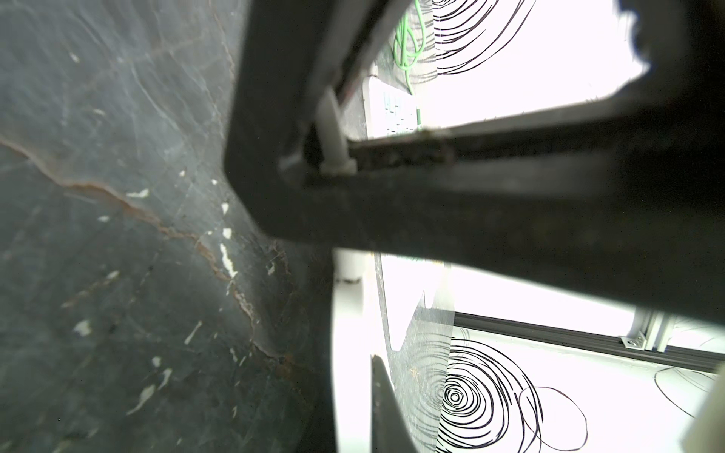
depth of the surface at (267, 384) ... 115 mm.
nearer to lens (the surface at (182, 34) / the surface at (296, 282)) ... The surface at (182, 34).
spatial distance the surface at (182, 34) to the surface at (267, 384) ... 131 mm.
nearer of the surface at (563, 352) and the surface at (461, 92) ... The surface at (461, 92).
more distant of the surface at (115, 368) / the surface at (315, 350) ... The surface at (315, 350).
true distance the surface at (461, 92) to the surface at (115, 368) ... 616 mm.
